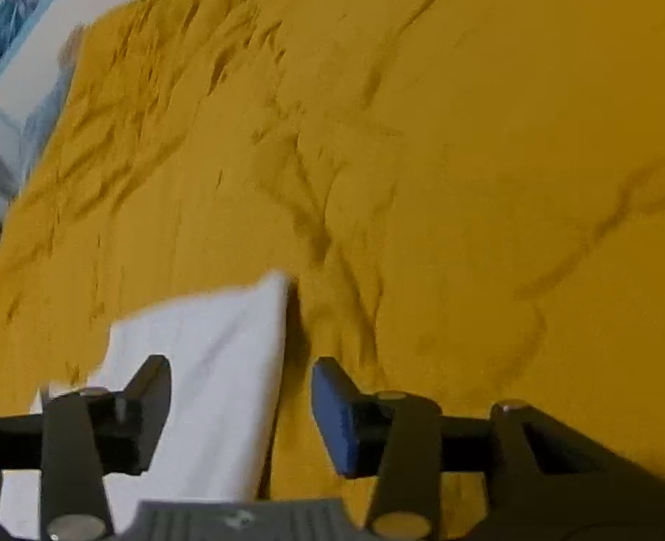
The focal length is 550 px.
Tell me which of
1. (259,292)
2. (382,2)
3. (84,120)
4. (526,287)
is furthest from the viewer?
(84,120)

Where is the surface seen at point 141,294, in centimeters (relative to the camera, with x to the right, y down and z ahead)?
(-16.8, 2.2, 46.7)

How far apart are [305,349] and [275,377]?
0.020m

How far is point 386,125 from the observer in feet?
1.050

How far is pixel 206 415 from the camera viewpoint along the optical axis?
268 mm

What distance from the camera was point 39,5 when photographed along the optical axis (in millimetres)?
1487

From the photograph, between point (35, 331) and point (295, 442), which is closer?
point (295, 442)

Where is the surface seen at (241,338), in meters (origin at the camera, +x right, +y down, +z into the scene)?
(-0.048, 0.037, 0.292)

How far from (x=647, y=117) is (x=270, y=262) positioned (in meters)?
0.223

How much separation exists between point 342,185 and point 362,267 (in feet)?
0.239

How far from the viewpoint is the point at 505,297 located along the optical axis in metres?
0.193

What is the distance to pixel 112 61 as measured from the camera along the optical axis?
1.213m

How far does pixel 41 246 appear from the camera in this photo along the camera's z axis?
3.570ft

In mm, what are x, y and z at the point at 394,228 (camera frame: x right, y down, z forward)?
(29, -19, 260)

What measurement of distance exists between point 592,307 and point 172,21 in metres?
1.181

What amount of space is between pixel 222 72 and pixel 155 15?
54.1cm

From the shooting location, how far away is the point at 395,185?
279 millimetres

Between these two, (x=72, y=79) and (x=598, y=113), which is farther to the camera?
(x=72, y=79)

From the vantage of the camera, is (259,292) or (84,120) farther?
(84,120)

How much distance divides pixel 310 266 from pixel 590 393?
0.579 ft

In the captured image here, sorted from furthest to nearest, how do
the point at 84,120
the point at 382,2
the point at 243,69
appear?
the point at 84,120 → the point at 243,69 → the point at 382,2

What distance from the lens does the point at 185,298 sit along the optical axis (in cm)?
38.3

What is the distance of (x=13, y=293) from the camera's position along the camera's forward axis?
1.028 m
